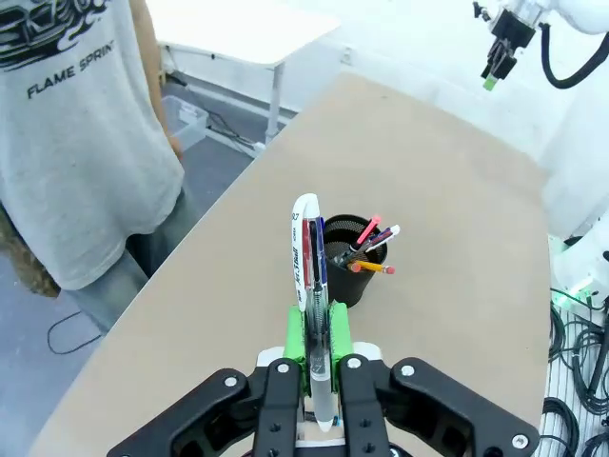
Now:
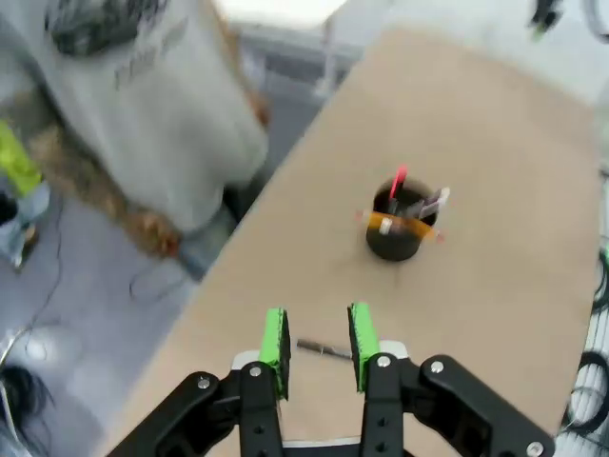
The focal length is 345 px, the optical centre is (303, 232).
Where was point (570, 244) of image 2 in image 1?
[525, 284]
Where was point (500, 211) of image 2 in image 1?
[452, 253]
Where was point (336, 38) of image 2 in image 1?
[280, 102]
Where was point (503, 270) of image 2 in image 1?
[459, 311]
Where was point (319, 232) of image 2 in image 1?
[257, 267]
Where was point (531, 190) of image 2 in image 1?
[481, 233]
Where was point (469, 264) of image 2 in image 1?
[422, 305]
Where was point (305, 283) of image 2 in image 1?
[240, 321]
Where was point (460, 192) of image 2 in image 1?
[408, 233]
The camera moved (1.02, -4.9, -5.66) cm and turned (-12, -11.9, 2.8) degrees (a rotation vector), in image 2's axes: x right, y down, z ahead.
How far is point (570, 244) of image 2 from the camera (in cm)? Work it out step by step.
Match in image 1: (525, 284)
Lens distortion: too large to triangulate
Depth ~ 47.4 cm
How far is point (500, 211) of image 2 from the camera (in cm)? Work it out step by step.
Match in image 1: (452, 253)
Lens distortion: too large to triangulate
Depth ~ 51.1 cm
